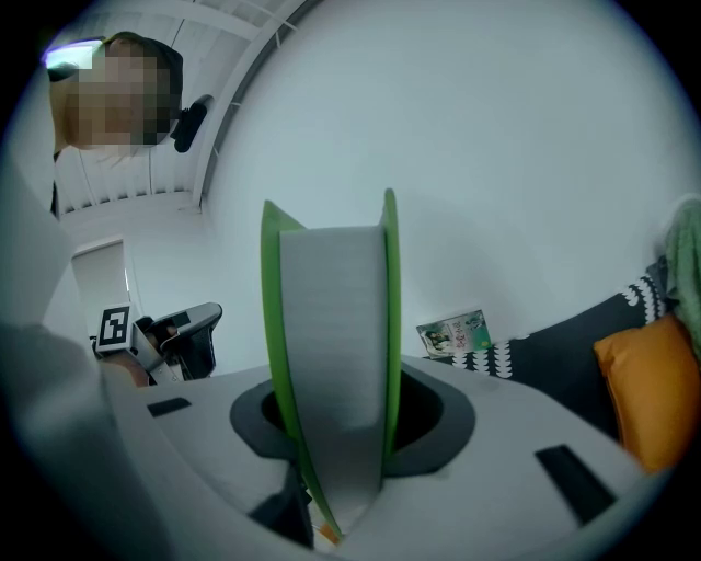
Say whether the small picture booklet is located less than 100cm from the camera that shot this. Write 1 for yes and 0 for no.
1
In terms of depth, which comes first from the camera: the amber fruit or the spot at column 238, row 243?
I'd need a view that shows the amber fruit, and this one doesn't.
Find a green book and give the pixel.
column 334, row 307
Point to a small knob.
I don't see a small knob.
